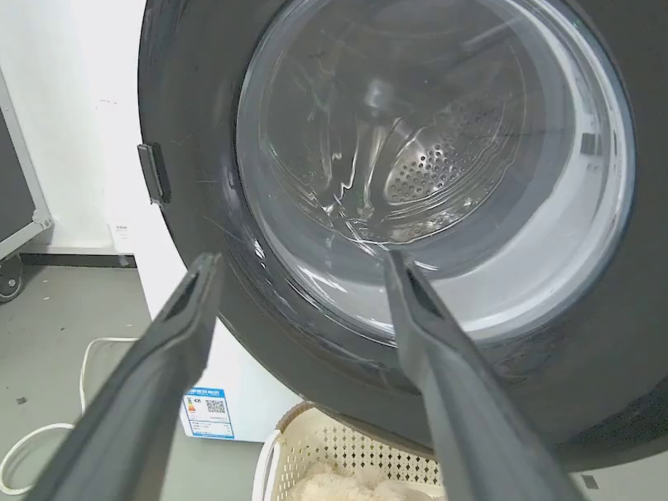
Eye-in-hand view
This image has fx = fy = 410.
Q1. From where the camera sits, does point column 69, row 91 lie nearer than point column 418, row 490? Return a boolean.
A1. False

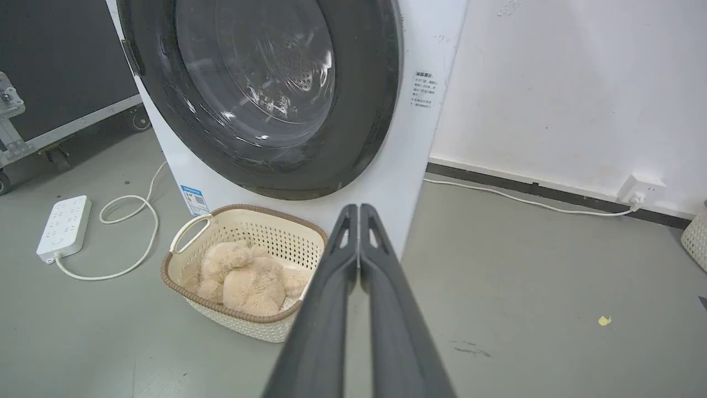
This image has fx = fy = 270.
Q2. From where the camera sits, does point column 521, row 352 lie nearer than point column 331, row 160? Return a boolean.
A2. False

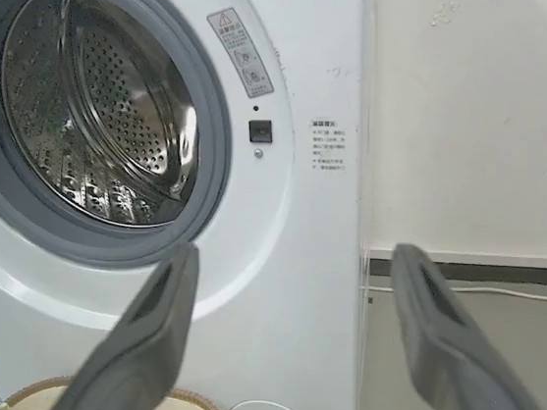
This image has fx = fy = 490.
Q3. From where the camera sits, does point column 491, row 323 lie nearer than point column 308, row 221? Return a boolean.
A3. False

